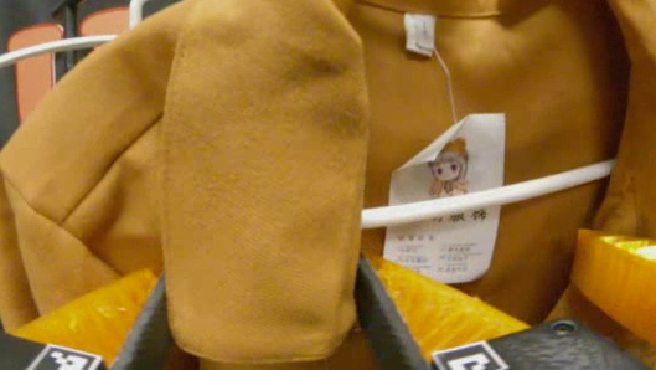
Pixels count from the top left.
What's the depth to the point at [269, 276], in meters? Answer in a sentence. Relative to the camera, the point at [269, 276] sits at a depth of 0.097 m.
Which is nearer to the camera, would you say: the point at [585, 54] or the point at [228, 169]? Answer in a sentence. Comparing the point at [585, 54] with the point at [228, 169], the nearer to the camera is the point at [228, 169].
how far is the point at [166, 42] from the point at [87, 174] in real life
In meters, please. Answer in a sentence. The point at [87, 174] and the point at [166, 42] sit about 0.050 m from each other.
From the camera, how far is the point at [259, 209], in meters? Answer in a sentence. The z-distance from the camera to the point at [259, 209] is 0.096 m.
